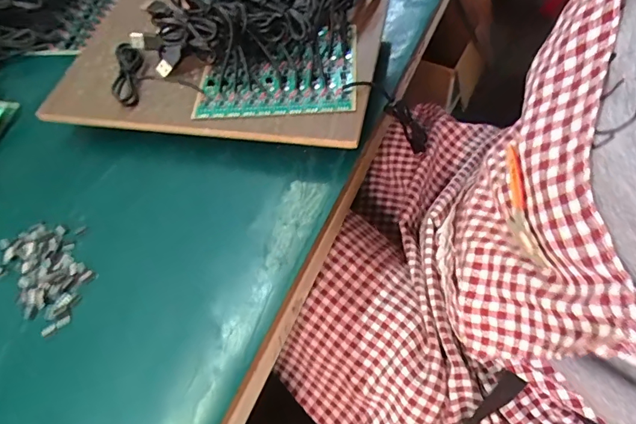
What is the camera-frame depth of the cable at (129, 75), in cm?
41.9
